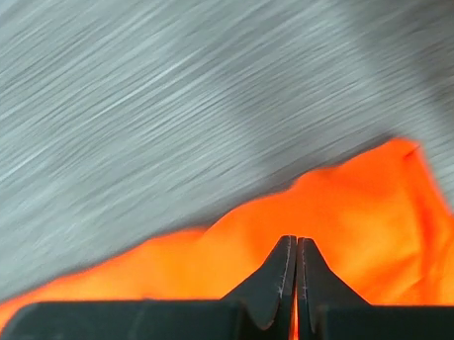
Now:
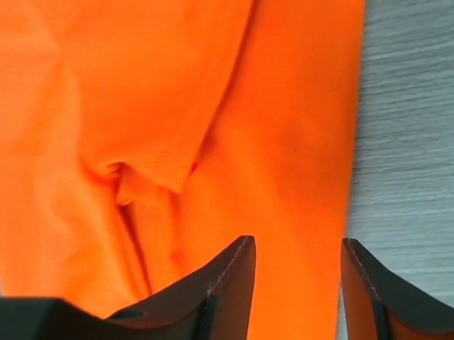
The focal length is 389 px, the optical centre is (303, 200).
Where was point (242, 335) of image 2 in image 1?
on the gripper
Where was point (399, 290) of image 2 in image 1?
on the gripper
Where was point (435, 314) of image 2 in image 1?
on the gripper
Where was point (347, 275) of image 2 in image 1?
on the gripper
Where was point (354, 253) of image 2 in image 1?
on the gripper
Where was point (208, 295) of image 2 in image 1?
on the gripper
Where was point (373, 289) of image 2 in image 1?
on the gripper
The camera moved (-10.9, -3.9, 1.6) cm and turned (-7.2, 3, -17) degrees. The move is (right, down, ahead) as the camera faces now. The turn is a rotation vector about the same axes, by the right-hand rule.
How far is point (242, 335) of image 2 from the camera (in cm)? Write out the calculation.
Same point in image 1: it moves with the camera, so can't triangulate
Estimated depth: about 12.0 cm
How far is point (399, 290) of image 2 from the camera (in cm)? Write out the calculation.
Same point in image 1: it moves with the camera, so can't triangulate
Estimated depth: about 9.3 cm
